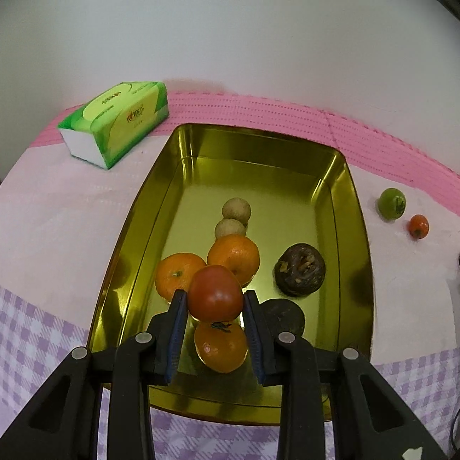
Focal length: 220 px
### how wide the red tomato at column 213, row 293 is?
29mm.

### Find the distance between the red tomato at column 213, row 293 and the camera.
105mm.

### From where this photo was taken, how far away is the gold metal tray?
224mm.

